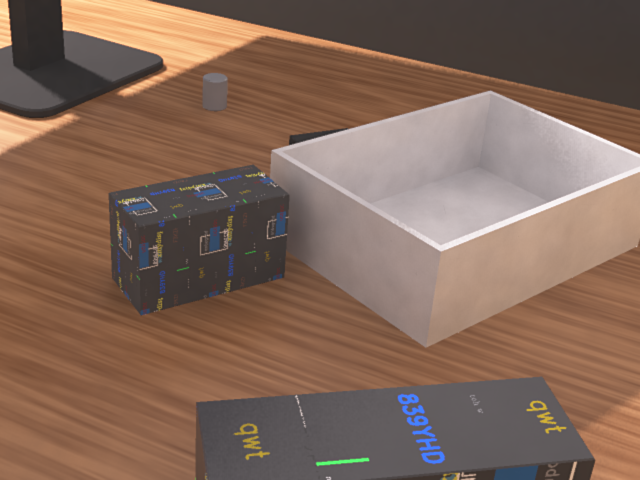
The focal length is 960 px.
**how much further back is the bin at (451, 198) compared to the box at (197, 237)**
19.7cm

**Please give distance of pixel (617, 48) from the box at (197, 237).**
77.7cm

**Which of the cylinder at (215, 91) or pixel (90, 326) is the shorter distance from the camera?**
pixel (90, 326)

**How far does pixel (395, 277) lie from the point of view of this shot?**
68.5cm

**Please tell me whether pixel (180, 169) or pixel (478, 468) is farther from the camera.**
pixel (180, 169)

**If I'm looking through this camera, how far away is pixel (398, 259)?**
67.7cm

